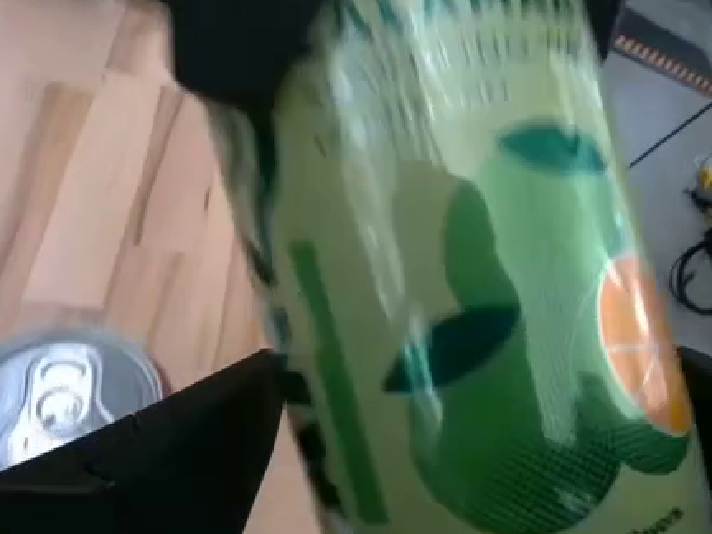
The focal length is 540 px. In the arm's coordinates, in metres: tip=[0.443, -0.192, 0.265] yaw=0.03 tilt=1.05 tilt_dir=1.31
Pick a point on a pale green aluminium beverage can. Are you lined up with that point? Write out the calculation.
Pale green aluminium beverage can: pixel (491, 412)
Spot straight below the gripper: (478, 366)
Gap right in the picture ≈ -0.017 m, ignoring height (the point only appears right of the landing spot because of the viewpoint)
Gap up in the picture ≈ -0.023 m
Picture right, in the arm's axes = (cos(yaw), sin(yaw)) = (cos(0.03), sin(0.03)) = (1.000, 0.030)
Picture up, in the arm's axes = (-sin(yaw), cos(yaw)) = (-0.030, 1.000)
Move = gap right * picture right + gap up * picture up = -0.017 * (1.000, 0.030) + (-0.023) * (-0.030, 1.000) = (-0.016, -0.024) m
New position = tip + move = (0.443, -0.192) + (-0.016, -0.024) = (0.427, -0.216) m
Distance to move = sqrt((-0.016)^2 + (-0.024)^2) = 0.029 m
Lined up (within 0.02 m)? 0.029 >= 0.02, so no
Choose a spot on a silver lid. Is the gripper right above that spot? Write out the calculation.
Silver lid: pixel (48, 386)
Spot straight below the gripper: (478, 366)
Gap right in the picture ≈ -0.090 m
Gap up in the picture ≈ 0.017 m, ignoring height (the point only appears below the landing spot because of the viewpoint)
Picture right, in the arm's axes = (cos(yaw), sin(yaw)) = (cos(0.03), sin(0.03)) = (1.000, 0.030)
Picture up, in the arm's axes = (-sin(yaw), cos(yaw)) = (-0.030, 1.000)
Move = gap right * picture right + gap up * picture up = -0.090 * (1.000, 0.030) + 0.017 * (-0.030, 1.000) = (-0.091, 0.014) m
New position = tip + move = (0.443, -0.192) + (-0.091, 0.014) = (0.352, -0.178) m
Distance to move = sqrt((-0.091)^2 + 0.014^2) = 0.092 m
Lined up (within 0.02 m)? 0.092 >= 0.02, so no
